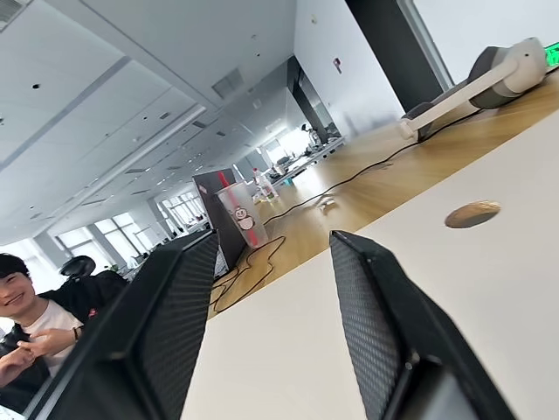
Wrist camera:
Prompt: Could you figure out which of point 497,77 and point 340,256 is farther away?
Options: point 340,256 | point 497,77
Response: point 497,77

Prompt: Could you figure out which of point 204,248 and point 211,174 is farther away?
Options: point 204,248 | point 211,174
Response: point 211,174

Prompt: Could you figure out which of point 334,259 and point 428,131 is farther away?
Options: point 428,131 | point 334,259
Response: point 428,131

